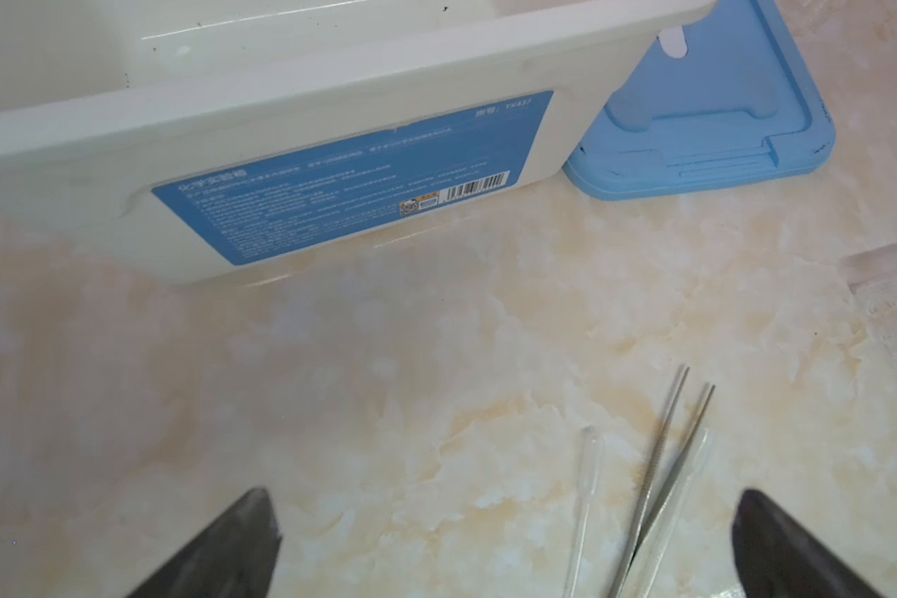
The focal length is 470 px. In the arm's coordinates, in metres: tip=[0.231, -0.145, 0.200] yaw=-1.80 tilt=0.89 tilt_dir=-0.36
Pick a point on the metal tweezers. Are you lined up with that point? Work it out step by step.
Metal tweezers: at (645, 513)
Where the gripper would land if it went straight down: (441, 488)
Gap right in the image ≈ 0.122 m
Gap up in the image ≈ -0.015 m
Image right, in the arm's axes = (cos(yaw), sin(yaw)) = (cos(-1.80), sin(-1.80)) = (-0.227, -0.974)
Image up, in the arm's axes = (-sin(yaw), cos(yaw)) = (0.974, -0.227)
Move = gap right × image right + gap up × image up = 0.122 × (-0.227, -0.974) + (-0.015) × (0.974, -0.227) = (-0.042, -0.115) m
Target = tip + move = (0.231, -0.145) + (-0.042, -0.115) = (0.189, -0.260) m
Distance to move = √((-0.042)² + (-0.115)²) = 0.122 m
Lined up (within 0.02 m)? 0.122 ≥ 0.02, so no
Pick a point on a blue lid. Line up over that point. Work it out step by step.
Blue lid: at (715, 119)
Where the gripper would land if it went straight down: (441, 488)
Gap right in the image ≈ 0.209 m
Gap up in the image ≈ 0.249 m
Image right, in the arm's axes = (cos(yaw), sin(yaw)) = (cos(-1.80), sin(-1.80)) = (-0.227, -0.974)
Image up, in the arm's axes = (-sin(yaw), cos(yaw)) = (0.974, -0.227)
Move = gap right × image right + gap up × image up = 0.209 × (-0.227, -0.974) + 0.249 × (0.974, -0.227) = (0.195, -0.260) m
Target = tip + move = (0.231, -0.145) + (0.195, -0.260) = (0.426, -0.405) m
Distance to move = √(0.195² + (-0.260)²) = 0.325 m
Lined up to begin with (within 0.02 m)? 0.325 ≥ 0.02, so no
